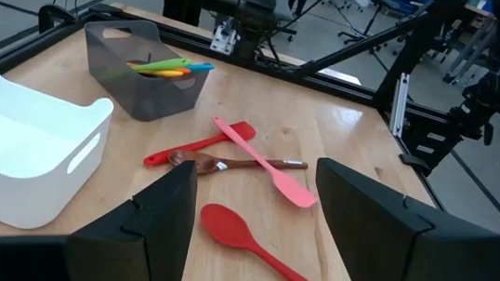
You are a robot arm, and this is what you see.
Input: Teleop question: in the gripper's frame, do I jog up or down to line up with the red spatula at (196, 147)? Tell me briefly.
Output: Move down.
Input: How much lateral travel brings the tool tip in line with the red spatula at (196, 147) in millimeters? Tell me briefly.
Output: Roughly 54 mm left.
